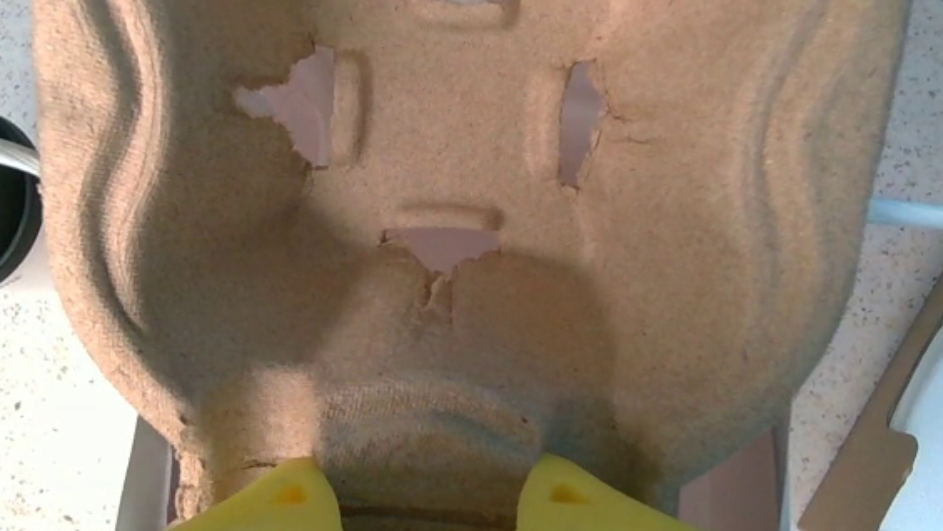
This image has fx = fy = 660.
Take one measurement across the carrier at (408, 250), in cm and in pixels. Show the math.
Actual size ≈ 10.2 cm
Opposite edges: (50, 250), (858, 250)
Size in the image = 858 − 50 = 808 px
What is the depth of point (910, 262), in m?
0.34
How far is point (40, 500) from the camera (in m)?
0.38
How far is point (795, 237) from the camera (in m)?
0.08
